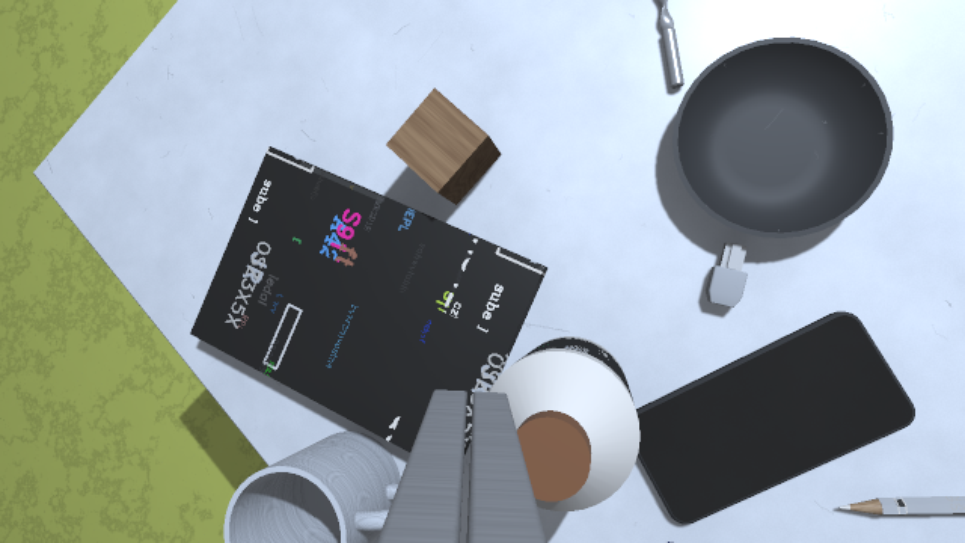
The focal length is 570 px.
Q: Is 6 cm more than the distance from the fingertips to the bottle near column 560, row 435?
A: no
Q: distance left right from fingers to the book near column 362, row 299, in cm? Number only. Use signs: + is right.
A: -7.8
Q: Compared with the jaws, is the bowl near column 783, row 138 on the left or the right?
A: right
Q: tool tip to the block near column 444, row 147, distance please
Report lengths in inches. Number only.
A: 9.9
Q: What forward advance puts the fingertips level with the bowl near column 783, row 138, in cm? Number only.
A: 25.0
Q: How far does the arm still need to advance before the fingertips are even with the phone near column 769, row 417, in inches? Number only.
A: 6.0
